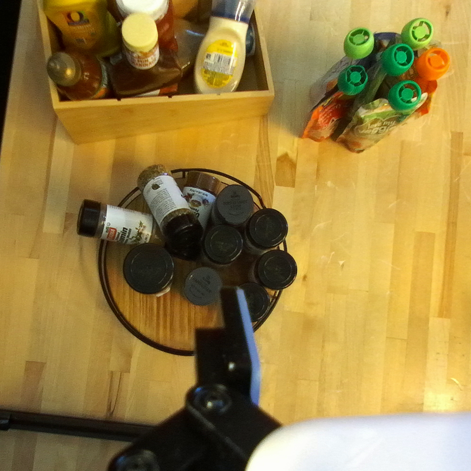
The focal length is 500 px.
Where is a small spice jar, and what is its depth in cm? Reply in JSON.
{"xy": [146, 265], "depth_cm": 53.1}
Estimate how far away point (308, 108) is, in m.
0.698
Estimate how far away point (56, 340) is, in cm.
67.6
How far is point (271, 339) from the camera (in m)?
0.674
